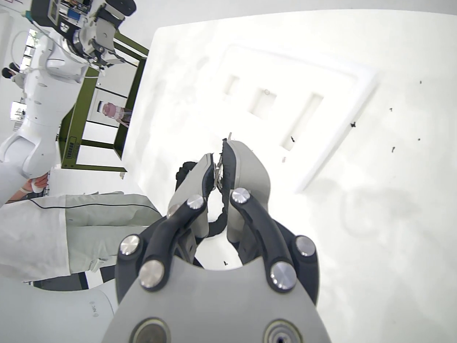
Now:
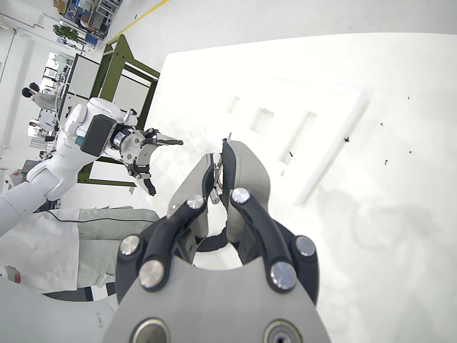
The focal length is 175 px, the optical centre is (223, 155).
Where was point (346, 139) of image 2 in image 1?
[353, 124]
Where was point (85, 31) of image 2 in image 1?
[67, 6]
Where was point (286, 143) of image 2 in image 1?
[288, 128]
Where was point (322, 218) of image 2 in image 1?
[323, 205]
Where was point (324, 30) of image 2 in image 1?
[325, 9]
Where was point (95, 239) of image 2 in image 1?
[85, 226]
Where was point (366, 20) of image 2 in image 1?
[369, 1]
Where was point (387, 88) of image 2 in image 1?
[399, 70]
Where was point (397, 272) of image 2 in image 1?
[397, 260]
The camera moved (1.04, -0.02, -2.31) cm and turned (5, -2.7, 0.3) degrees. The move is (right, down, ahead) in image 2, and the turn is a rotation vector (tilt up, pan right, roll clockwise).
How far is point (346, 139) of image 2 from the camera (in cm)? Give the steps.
Match in image 1: (353, 124)
Lens distortion: too large to triangulate
Depth ≈ 27.3 cm
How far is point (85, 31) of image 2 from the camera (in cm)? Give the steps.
Match in image 1: (67, 6)
Lens distortion: too large to triangulate
Depth ≈ 466.2 cm
